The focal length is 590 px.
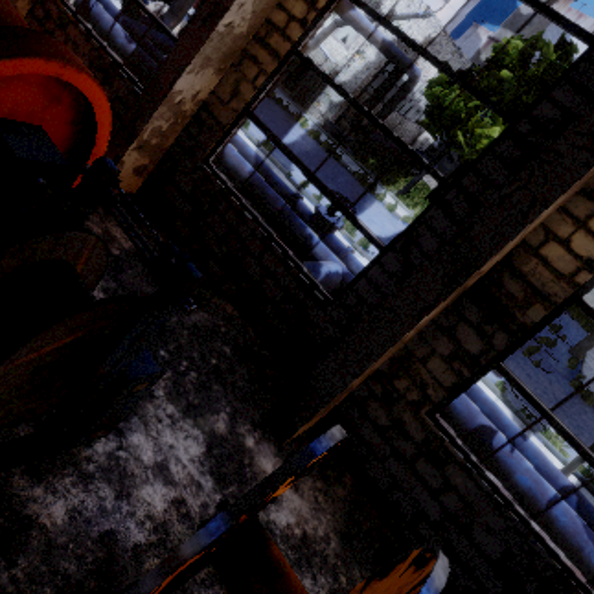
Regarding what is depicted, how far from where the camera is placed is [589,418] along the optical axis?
22.4 meters

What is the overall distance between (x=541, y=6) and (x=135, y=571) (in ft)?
22.4

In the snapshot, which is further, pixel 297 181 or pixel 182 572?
pixel 297 181

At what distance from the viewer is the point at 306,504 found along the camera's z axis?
7.08 m

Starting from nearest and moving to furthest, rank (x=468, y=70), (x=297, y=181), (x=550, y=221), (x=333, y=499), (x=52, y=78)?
(x=52, y=78)
(x=550, y=221)
(x=333, y=499)
(x=297, y=181)
(x=468, y=70)

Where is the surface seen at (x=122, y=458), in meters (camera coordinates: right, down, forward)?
(-1.64, 1.48, 5.52)

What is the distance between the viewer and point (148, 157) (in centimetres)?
856

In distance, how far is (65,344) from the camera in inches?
164

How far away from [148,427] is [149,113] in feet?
14.3

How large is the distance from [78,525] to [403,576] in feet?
8.00

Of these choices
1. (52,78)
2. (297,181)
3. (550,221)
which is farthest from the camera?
(297,181)

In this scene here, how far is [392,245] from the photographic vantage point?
7484 mm

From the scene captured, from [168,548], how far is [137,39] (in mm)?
12705

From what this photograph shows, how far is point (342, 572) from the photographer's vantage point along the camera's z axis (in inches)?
265

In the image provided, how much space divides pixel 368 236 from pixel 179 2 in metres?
12.9

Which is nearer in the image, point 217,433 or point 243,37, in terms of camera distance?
point 217,433

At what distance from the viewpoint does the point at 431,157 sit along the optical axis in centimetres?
5220

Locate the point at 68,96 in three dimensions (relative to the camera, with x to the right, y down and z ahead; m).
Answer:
(-2.32, -2.03, 5.50)

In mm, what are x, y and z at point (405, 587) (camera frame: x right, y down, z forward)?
(600, 1705, 3995)

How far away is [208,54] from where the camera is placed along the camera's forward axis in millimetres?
7632

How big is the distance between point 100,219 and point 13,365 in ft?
15.0

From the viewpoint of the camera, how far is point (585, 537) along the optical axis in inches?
396

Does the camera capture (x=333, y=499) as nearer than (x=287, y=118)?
Yes
